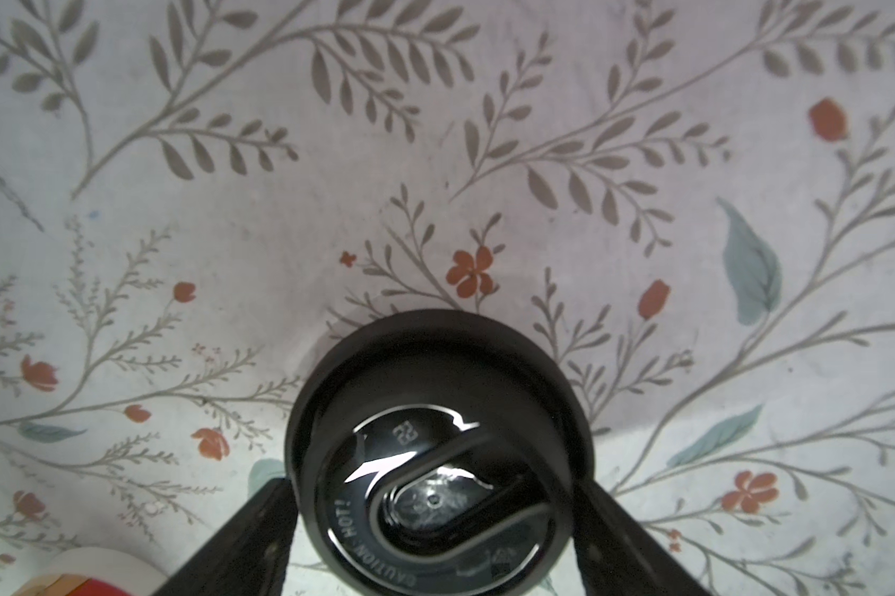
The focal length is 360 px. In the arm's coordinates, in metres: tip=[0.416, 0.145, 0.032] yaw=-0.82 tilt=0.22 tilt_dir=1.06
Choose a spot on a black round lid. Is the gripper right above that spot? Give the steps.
Black round lid: at (434, 462)
Spot straight below the gripper: (434, 502)
Offset right in the image: about 0.000 m
Offset up in the image: about 0.015 m
Image right, in the arm's axes = (cos(yaw), sin(yaw)) = (cos(-0.82), sin(-0.82)) = (0.682, -0.731)
Image up, in the arm's axes = (-sin(yaw), cos(yaw)) = (0.731, 0.682)
Move = offset right * image right + offset up * image up = 0.000 * (0.682, -0.731) + 0.015 * (0.731, 0.682) = (0.011, 0.010) m
Target = tip + move = (0.416, 0.145) + (0.011, 0.010) = (0.427, 0.155) m
Distance to move = sqrt(0.011^2 + 0.010^2) = 0.015 m
Lined up (within 0.02 m)? 0.015 < 0.02, so yes
